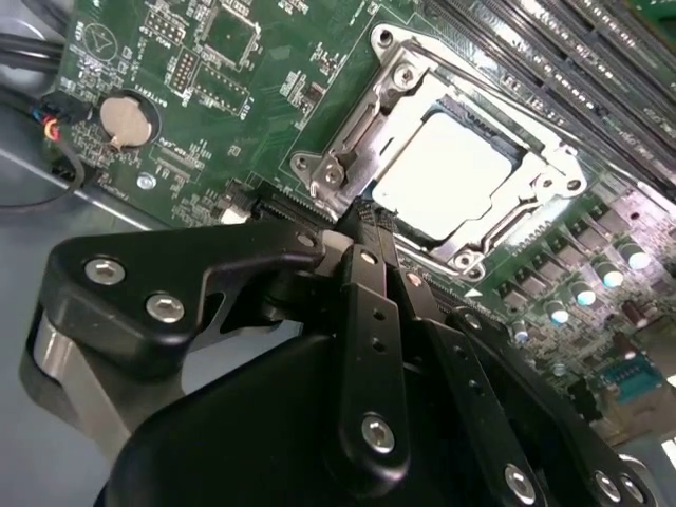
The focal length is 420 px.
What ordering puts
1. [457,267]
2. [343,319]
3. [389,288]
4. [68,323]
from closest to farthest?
[68,323] → [343,319] → [389,288] → [457,267]

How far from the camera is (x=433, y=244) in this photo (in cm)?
18.2

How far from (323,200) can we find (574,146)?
9.8cm

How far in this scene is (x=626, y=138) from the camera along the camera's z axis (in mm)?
153

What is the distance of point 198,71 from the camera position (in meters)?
0.154

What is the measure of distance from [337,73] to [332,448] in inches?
5.06

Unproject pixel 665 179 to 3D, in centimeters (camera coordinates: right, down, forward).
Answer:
(12.7, -2.8, 15.9)

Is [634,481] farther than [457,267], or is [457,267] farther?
[457,267]

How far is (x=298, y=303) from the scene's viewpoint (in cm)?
11.0

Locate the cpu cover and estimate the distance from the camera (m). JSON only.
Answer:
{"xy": [358, 129], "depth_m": 0.154}

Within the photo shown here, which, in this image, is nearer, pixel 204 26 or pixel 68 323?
pixel 68 323

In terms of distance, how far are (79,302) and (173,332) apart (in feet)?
0.049

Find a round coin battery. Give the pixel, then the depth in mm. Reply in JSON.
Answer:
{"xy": [125, 118], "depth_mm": 160}

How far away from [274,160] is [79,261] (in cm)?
11.0

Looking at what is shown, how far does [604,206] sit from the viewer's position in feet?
0.549

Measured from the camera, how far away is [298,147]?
6.59 inches

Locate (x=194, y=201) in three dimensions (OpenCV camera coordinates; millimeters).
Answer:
(-62, -22, 185)

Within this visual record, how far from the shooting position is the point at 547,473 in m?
0.084

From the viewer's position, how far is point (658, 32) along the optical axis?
0.129 metres
